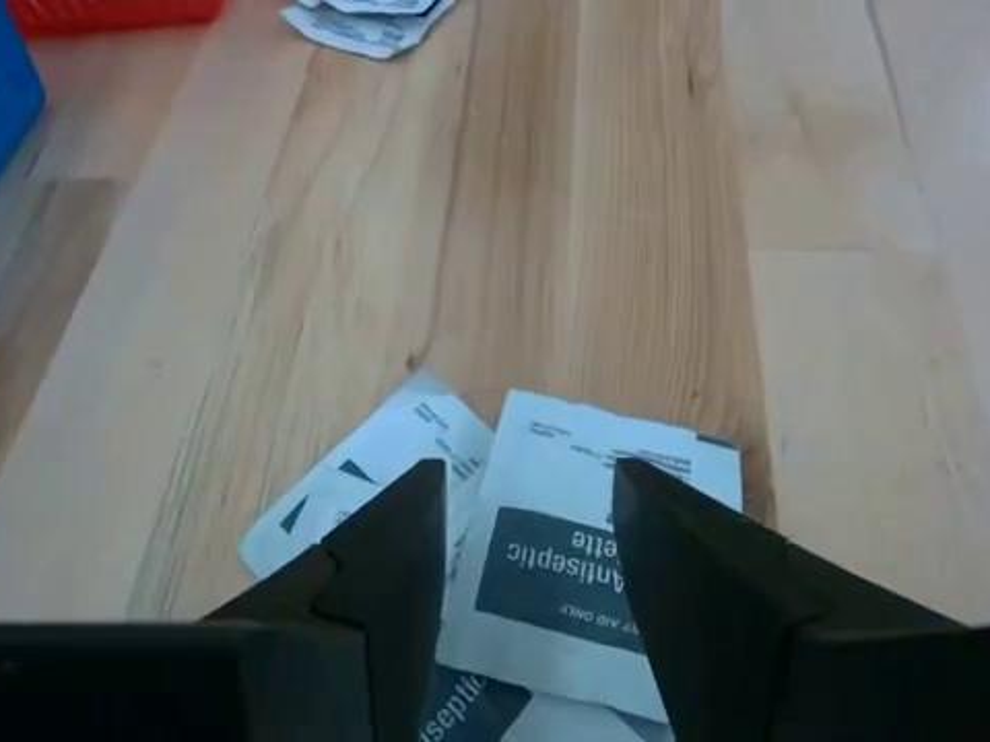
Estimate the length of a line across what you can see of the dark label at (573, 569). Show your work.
Physical size ≈ 2.0 cm
Opposite edges: (558, 628), (584, 527)
Size in the image = √((584 − 558)² + (628 − 527)²) = 104 px
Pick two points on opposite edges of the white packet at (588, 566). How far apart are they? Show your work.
Physical size ≈ 5.6 cm
Opposite edges: (551, 692), (632, 422)
Size in the image = √((632 − 551)² + (692 − 422)²) = 282 px
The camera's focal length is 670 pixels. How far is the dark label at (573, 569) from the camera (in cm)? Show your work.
Depth = focal length × physical size ÷ size in the image = 670 × 2.0 ÷ 104 = 12.9 cm
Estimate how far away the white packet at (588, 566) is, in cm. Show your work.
Depth = focal length × physical size ÷ size in the image = 670 × 5.6 ÷ 282 = 13.3 cm
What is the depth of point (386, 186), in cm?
19.0
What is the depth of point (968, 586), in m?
0.123
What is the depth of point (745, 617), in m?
0.065
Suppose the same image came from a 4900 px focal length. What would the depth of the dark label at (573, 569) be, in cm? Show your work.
Depth = focal length × physical size ÷ size in the image = 4900 × 2.0 ÷ 104 = 94.2 cm
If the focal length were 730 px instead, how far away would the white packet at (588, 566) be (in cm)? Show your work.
Depth = focal length × physical size ÷ size in the image = 730 × 5.6 ÷ 282 = 14.5 cm
